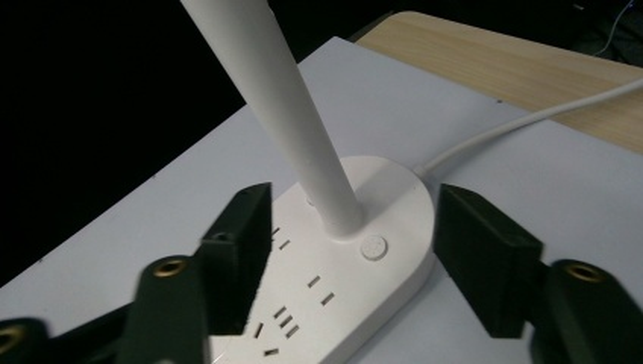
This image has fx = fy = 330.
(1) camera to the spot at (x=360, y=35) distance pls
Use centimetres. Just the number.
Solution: 44.1
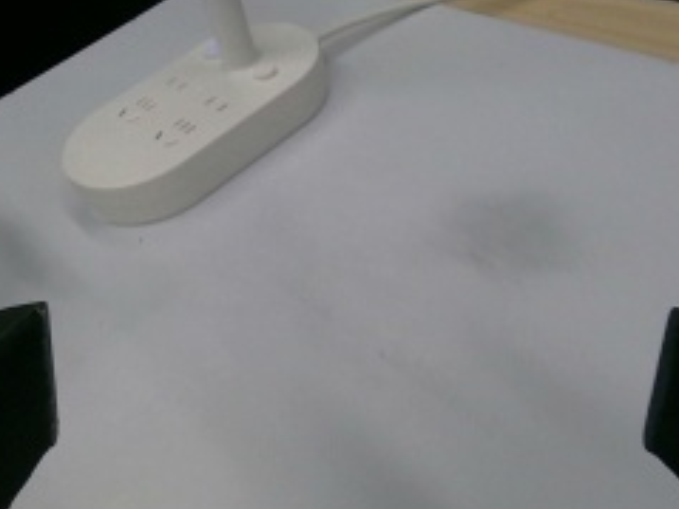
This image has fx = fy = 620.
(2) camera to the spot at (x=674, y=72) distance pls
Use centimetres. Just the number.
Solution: 34.9
